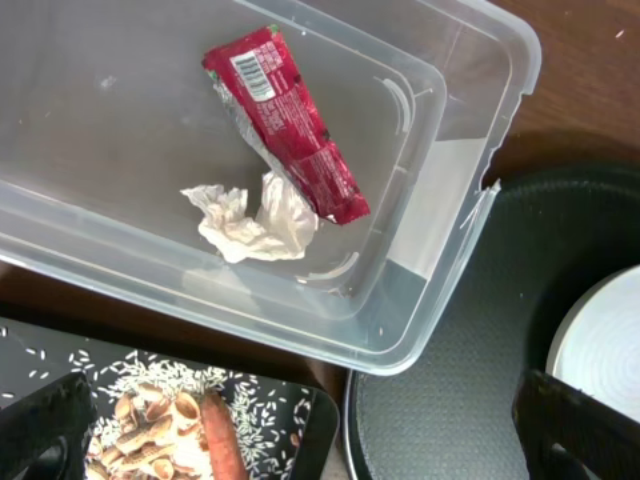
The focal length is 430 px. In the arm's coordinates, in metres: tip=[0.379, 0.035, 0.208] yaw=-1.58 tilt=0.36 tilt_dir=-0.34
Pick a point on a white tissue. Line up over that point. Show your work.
White tissue: at (270, 239)
Going straight down, the gripper lands at: (272, 260)
Offset right in the picture ≈ -0.001 m
Offset up in the picture ≈ 0.014 m
Picture right, in the arm's axes = (cos(yaw), sin(yaw)) = (cos(-1.58), sin(-1.58)) = (-0.009, -1.000)
Picture up, in the arm's axes = (-sin(yaw), cos(yaw)) = (1.000, -0.009)
Move = offset right × picture right + offset up × picture up = -0.001 × (-0.009, -1.000) + 0.014 × (1.000, -0.009) = (0.014, 0.001) m
Target = tip + move = (0.379, 0.035) + (0.014, 0.001) = (0.393, 0.036) m
Length of the move = √(0.014² + 0.001²) = 0.014 m
Lined up to begin with (within 0.02 m)? 0.014 < 0.02, so yes
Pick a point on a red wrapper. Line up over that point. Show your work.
Red wrapper: at (251, 67)
Going straight down, the gripper lands at: (272, 260)
Offset right in the picture ≈ -0.012 m
Offset up in the picture ≈ 0.121 m
Picture right, in the arm's axes = (cos(yaw), sin(yaw)) = (cos(-1.58), sin(-1.58)) = (-0.009, -1.000)
Picture up, in the arm's axes = (-sin(yaw), cos(yaw)) = (1.000, -0.009)
Move = offset right × picture right + offset up × picture up = -0.012 × (-0.009, -1.000) + 0.121 × (1.000, -0.009) = (0.121, 0.011) m
Target = tip + move = (0.379, 0.035) + (0.121, 0.011) = (0.500, 0.046) m
Length of the move = √(0.121² + 0.011²) = 0.121 m
Lined up to begin with (within 0.02 m)? 0.121 ≥ 0.02, so no
